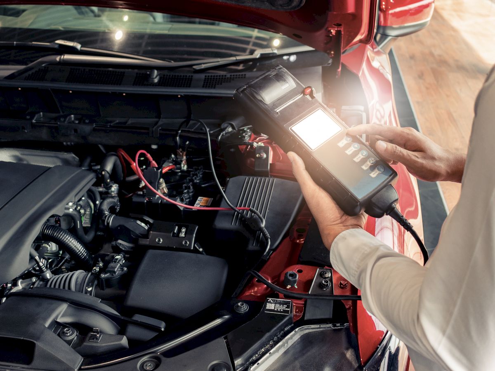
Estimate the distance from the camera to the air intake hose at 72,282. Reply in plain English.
In this image, the depth of the air intake hose at 72,282 is roughly 4.8ft.

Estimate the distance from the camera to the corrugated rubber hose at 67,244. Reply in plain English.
In this image, the depth of the corrugated rubber hose at 67,244 is roughly 4.9ft.

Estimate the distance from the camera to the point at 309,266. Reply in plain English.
In this image, the depth of the point at 309,266 is roughly 4.6ft.

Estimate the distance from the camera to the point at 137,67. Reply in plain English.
In this image, the depth of the point at 137,67 is roughly 6.3ft.

